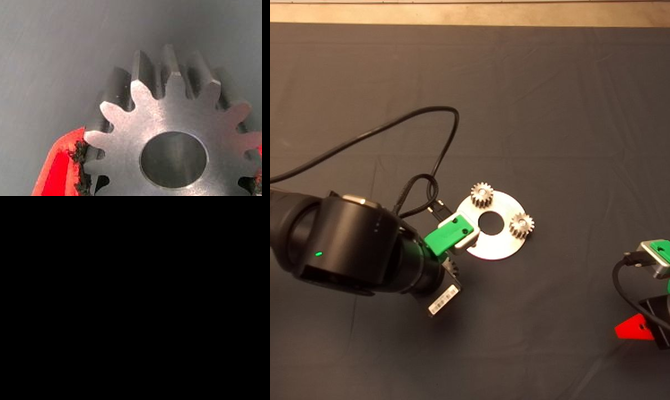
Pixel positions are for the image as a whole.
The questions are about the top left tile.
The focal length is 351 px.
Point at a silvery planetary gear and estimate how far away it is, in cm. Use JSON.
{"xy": [171, 151], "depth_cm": 8.3}
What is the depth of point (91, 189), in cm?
8.6
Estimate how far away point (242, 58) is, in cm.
15.8
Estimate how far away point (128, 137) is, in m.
0.08
